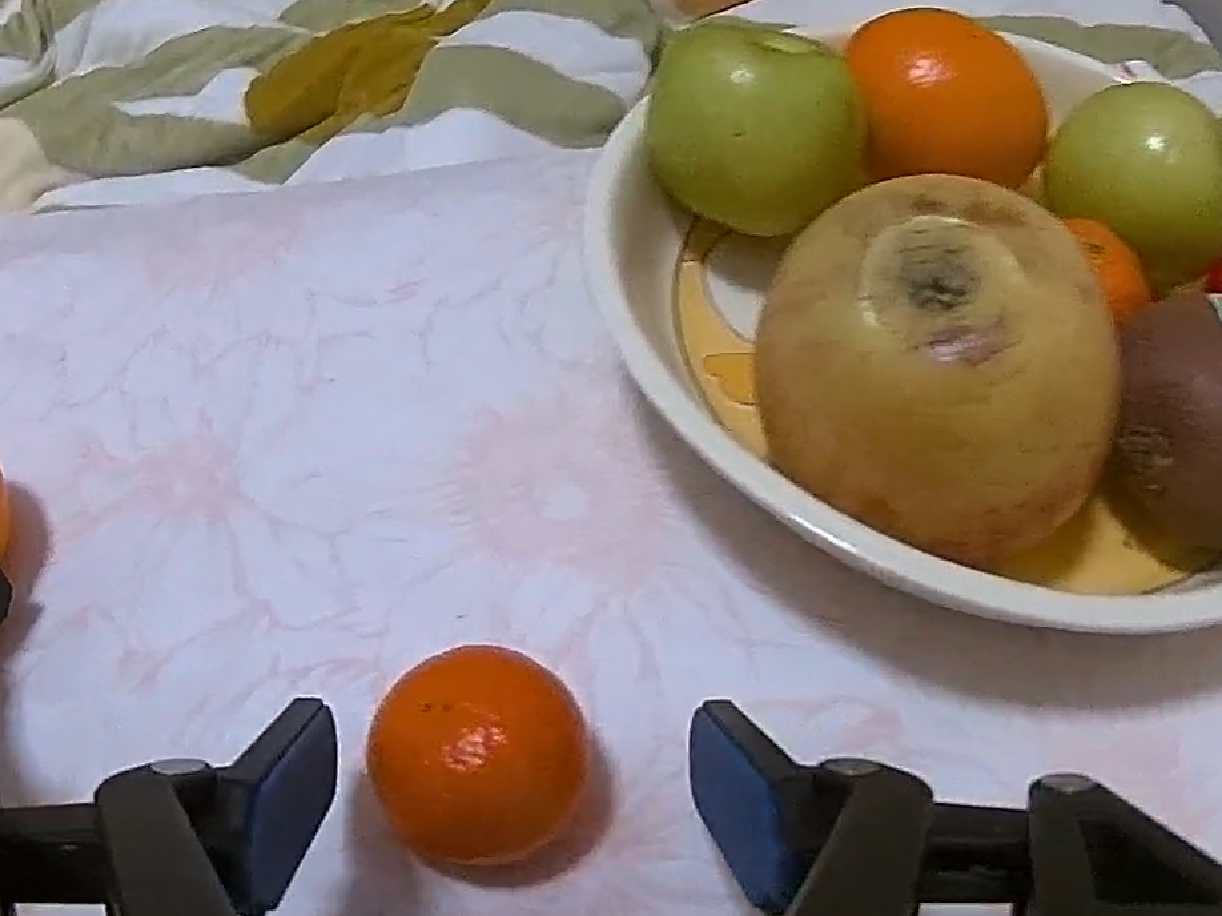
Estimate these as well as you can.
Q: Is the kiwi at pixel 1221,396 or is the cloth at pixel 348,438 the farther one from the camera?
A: cloth
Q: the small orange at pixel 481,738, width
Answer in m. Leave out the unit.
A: 0.035
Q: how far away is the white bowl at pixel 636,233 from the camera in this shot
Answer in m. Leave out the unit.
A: 0.225
